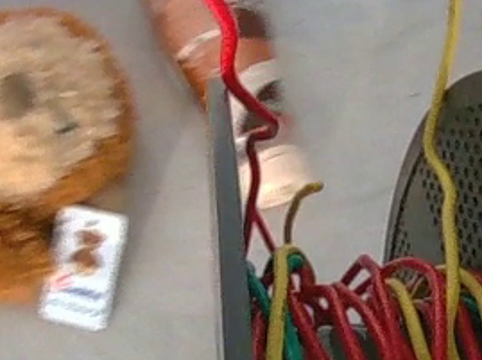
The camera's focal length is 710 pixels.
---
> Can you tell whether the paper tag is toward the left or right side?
left
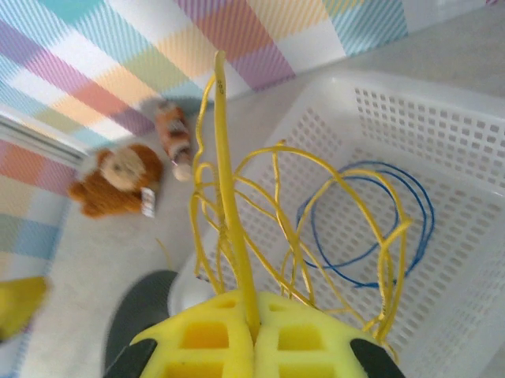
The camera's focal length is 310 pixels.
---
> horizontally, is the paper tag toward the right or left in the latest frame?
left
